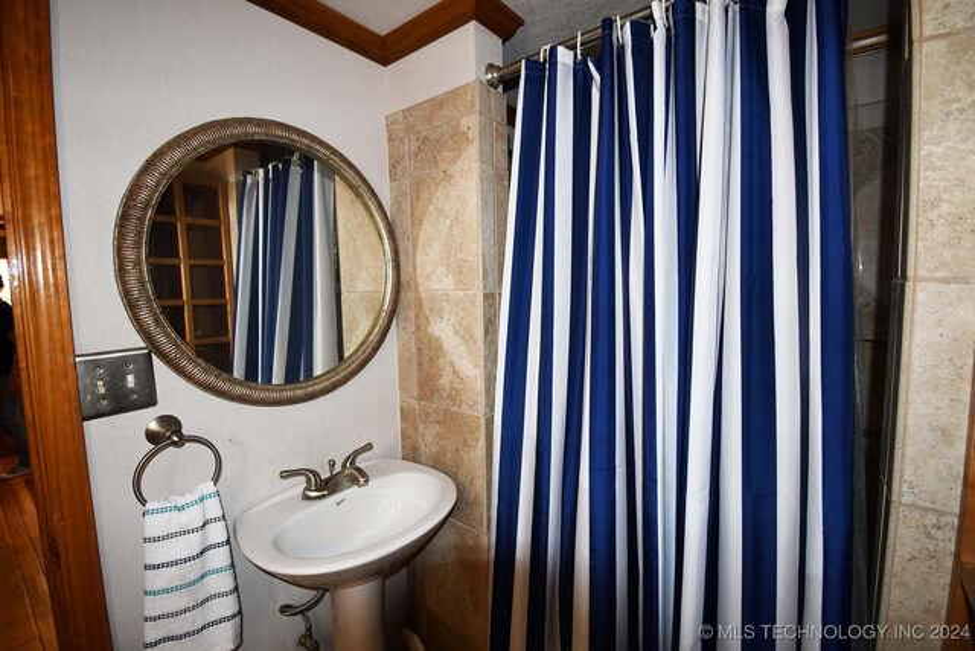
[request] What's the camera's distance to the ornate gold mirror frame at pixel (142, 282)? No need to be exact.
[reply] 759 millimeters.
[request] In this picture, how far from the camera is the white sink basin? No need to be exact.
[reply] 943 millimeters.
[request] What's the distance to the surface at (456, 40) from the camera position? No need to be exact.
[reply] 973 millimeters.
